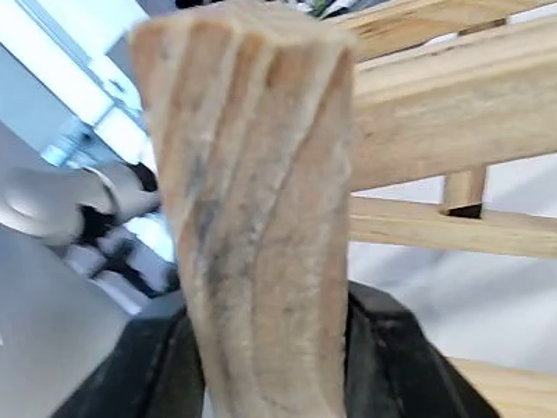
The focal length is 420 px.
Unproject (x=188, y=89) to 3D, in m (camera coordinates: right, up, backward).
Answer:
(-0.014, 0.018, -0.066)

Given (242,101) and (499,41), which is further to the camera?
(499,41)

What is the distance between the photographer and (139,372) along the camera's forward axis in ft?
0.204

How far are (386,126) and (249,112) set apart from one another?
4.1cm

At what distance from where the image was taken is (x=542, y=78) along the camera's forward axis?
0.289 feet

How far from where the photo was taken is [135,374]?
0.203 feet

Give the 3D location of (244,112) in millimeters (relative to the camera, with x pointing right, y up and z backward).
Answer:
(-5, 15, -66)

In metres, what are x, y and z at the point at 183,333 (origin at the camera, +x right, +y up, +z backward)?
(-0.017, -0.022, -0.072)

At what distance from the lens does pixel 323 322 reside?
0.247ft

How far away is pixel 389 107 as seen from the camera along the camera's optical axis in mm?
93

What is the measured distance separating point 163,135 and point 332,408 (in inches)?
2.36

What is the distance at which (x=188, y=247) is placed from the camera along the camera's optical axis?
0.071 m

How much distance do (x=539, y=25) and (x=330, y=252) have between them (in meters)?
0.071

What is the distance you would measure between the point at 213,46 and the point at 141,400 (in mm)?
52

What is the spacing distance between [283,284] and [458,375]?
0.103 feet

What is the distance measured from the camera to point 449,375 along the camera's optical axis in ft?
0.204

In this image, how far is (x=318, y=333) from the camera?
0.076m

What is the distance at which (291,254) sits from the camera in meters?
0.071

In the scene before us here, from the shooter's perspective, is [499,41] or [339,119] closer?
[339,119]

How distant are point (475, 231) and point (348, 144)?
0.233 m

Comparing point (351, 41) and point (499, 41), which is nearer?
point (351, 41)
